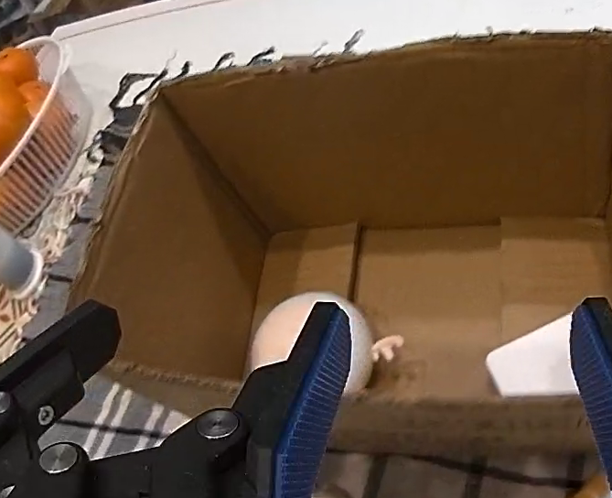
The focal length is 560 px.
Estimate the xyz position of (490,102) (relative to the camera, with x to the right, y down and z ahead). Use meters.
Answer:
(0.082, -0.066, 0.238)

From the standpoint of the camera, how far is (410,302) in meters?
0.327

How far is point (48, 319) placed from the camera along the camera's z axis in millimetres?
443

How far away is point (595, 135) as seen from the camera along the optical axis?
24.0 cm

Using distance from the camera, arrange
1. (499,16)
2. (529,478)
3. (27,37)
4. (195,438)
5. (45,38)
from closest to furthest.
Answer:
(195,438)
(529,478)
(499,16)
(45,38)
(27,37)

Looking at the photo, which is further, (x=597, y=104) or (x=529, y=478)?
(x=529, y=478)

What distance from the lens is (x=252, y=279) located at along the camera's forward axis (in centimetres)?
36.6

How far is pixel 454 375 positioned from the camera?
29.7cm

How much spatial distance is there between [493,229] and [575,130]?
0.097m

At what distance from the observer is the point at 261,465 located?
77 mm

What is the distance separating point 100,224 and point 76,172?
13.16 inches

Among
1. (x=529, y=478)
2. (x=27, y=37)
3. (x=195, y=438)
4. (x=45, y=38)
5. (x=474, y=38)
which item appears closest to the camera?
(x=195, y=438)

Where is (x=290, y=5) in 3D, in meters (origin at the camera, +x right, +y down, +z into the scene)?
(-0.025, -0.249, 0.550)

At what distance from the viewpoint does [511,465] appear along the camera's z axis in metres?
0.265

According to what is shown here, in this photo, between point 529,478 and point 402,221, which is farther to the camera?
point 402,221

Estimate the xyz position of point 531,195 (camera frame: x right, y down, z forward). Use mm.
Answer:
(124, -29, 293)

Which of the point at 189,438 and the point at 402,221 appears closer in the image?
the point at 189,438

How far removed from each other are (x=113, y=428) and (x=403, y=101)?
0.969 feet

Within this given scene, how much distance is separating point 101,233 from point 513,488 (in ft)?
0.763

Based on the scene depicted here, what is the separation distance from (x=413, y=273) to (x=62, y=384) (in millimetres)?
242

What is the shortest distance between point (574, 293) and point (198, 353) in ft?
0.689

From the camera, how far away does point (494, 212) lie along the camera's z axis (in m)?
0.316

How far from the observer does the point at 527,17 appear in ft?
1.377
